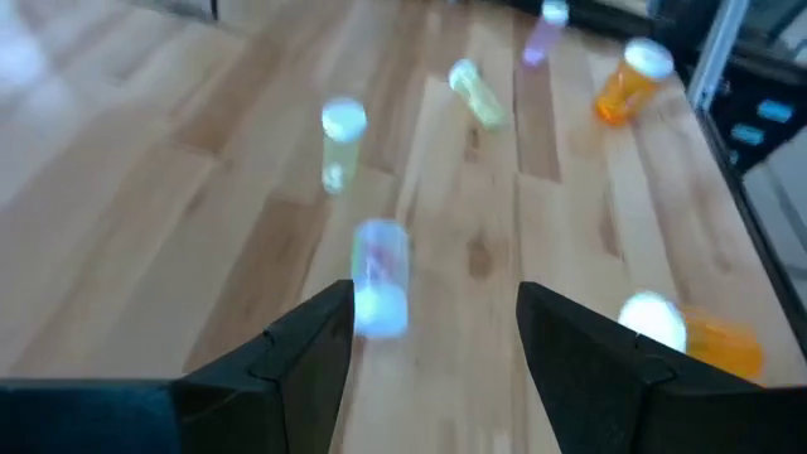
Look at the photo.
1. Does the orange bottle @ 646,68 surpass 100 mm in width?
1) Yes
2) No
2
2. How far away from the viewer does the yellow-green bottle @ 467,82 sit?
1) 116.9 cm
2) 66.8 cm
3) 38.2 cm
3
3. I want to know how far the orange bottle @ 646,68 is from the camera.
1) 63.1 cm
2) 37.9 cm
2
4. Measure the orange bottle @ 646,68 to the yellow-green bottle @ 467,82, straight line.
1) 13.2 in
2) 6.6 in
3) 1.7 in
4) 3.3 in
2
